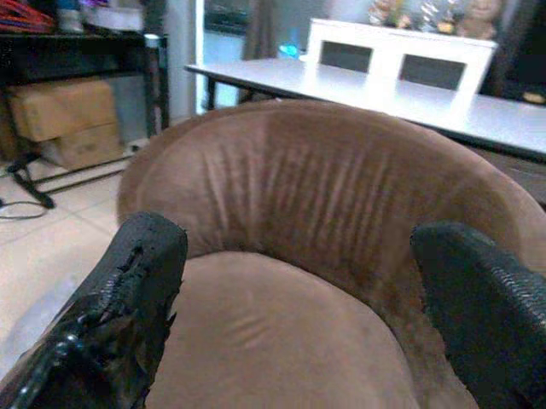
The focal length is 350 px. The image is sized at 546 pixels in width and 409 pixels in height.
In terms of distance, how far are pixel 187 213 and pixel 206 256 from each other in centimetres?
12.1

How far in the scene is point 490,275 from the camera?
0.242ft

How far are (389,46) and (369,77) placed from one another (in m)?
0.158

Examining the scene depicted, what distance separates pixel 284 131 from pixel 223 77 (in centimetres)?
36.5

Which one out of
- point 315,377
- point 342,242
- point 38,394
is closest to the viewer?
point 38,394

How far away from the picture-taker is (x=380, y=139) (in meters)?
0.714

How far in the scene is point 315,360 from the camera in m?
0.571

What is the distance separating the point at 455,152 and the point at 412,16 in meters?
1.155

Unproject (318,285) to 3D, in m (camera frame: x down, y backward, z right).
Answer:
(0.183, -0.754, 0.097)

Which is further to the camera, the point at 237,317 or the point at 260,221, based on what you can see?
the point at 260,221

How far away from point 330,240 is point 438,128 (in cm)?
34.8

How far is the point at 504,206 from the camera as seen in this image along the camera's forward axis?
55.4 centimetres

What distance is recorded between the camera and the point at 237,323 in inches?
24.13

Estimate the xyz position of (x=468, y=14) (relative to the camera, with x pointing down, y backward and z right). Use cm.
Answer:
(-76.4, -141.3, 79.5)

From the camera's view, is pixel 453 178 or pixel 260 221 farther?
pixel 260 221

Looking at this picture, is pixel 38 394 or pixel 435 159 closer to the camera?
pixel 38 394

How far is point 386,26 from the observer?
5.184ft

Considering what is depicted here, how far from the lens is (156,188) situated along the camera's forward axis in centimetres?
70.8

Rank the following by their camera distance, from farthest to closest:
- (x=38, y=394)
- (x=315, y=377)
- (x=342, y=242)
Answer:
(x=342, y=242), (x=315, y=377), (x=38, y=394)

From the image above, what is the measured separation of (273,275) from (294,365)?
23.0 centimetres

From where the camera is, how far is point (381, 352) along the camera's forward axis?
62.2 cm

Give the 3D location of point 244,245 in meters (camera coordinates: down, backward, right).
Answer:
(0.105, -0.829, -0.070)

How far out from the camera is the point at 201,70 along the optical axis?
3.436 ft
